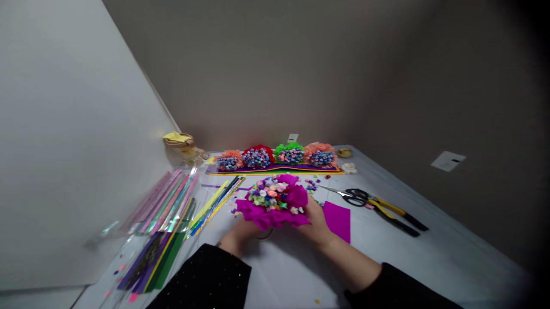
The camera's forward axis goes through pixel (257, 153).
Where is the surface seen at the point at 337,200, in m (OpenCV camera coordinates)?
(0.230, 0.178, 0.389)

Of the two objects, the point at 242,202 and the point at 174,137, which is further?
the point at 174,137

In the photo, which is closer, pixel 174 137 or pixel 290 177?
pixel 290 177

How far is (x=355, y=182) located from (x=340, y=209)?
0.498 ft

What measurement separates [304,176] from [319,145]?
0.16 metres

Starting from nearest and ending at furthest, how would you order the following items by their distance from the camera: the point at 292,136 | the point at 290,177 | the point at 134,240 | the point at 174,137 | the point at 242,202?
the point at 242,202 < the point at 290,177 < the point at 134,240 < the point at 174,137 < the point at 292,136

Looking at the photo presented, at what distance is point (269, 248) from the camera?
0.30 meters

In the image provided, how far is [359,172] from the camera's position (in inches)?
19.20

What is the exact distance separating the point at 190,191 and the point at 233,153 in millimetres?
218

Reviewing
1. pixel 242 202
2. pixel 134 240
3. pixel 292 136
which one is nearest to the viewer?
pixel 242 202

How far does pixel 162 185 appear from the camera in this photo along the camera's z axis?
46.8cm

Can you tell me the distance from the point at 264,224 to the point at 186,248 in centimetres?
26.2

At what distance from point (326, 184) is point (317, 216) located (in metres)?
0.24

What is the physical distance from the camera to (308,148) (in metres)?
0.52

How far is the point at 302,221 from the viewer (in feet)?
0.65

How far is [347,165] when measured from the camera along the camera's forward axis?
19.48 inches

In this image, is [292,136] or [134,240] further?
[292,136]

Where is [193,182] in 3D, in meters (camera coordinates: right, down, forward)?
(-0.225, 0.131, 0.472)

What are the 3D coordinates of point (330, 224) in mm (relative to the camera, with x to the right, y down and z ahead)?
(182, 234, 339)

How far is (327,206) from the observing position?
0.38 meters

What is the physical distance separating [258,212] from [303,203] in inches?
3.00

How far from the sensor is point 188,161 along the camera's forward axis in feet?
1.79

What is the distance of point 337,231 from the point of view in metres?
0.32
